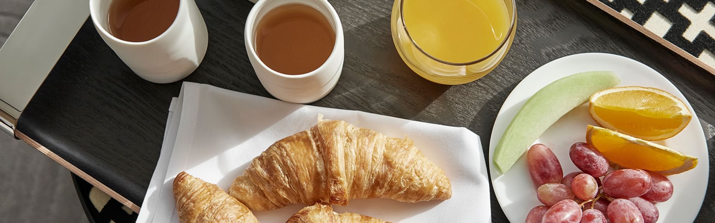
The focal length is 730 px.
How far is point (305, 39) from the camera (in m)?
0.476
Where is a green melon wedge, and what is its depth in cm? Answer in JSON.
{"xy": [547, 111], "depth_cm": 49.3}
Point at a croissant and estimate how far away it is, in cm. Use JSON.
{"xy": [338, 170], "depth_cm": 46.3}
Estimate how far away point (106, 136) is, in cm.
50.2
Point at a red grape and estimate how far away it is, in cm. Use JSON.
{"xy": [626, 183], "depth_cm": 47.3}
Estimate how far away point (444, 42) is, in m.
0.487
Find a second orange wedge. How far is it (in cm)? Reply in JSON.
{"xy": [638, 152], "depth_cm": 48.3}
